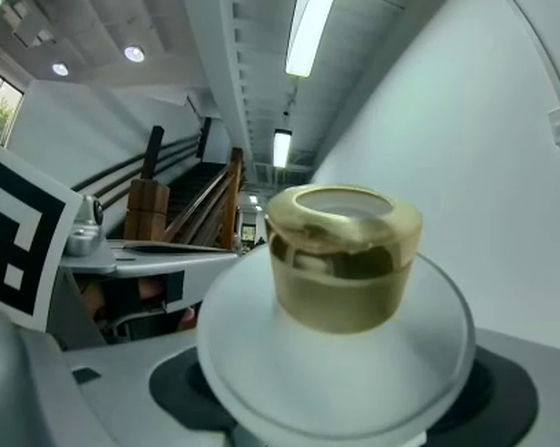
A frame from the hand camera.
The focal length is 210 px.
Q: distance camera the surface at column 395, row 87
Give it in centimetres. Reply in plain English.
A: Close to 91.7 centimeters.
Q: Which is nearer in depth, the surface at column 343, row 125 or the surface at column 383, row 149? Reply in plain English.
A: the surface at column 383, row 149
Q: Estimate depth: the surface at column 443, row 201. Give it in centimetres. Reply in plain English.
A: 58.4 centimeters.
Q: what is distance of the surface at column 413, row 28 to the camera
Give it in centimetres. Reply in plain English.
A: 70.0 centimeters or so.
